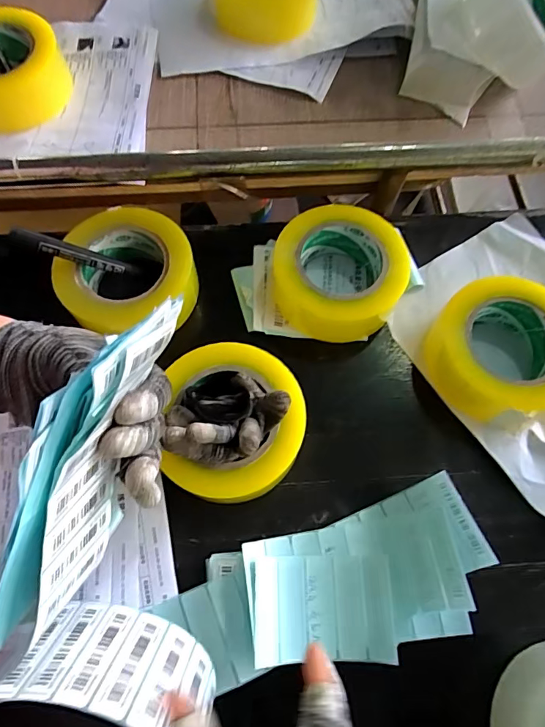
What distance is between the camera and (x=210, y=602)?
33.8 cm

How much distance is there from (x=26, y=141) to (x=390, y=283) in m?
0.382

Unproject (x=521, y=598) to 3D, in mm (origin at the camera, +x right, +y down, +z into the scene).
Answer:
(191, 179, 343)

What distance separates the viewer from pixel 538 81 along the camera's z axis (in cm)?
46.1

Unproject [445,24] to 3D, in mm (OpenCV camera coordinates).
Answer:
(170, -332, 439)

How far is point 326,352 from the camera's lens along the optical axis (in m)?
0.422

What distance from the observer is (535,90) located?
468 mm

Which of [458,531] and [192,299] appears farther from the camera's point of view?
[192,299]

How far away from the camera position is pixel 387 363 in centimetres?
41.3

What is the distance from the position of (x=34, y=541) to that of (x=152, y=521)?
14.8 centimetres

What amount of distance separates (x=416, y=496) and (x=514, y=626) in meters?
0.113

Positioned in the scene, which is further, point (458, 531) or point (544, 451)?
point (544, 451)

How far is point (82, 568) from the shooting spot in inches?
10.61

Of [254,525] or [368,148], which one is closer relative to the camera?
[254,525]

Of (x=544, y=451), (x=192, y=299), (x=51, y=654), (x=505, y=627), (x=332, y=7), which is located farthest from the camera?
(x=332, y=7)

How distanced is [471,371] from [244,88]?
38.2cm

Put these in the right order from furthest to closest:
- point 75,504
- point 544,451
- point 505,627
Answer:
point 544,451, point 505,627, point 75,504

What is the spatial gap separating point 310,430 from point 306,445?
1.3 centimetres

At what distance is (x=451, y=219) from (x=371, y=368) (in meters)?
0.189

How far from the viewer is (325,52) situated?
1.599 feet

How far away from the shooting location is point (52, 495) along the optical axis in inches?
8.23

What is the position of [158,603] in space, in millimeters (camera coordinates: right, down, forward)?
(-85, 180, 336)

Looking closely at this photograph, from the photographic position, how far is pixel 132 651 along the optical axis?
11.13 inches
